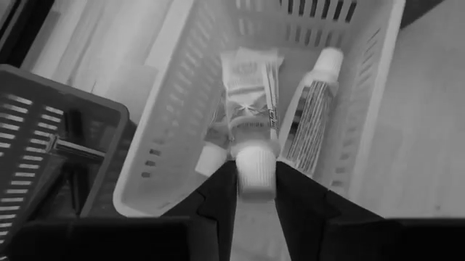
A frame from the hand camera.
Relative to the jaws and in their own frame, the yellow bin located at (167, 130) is 5.1 cm to the left, 0.8 cm up and 3.7 cm forward.
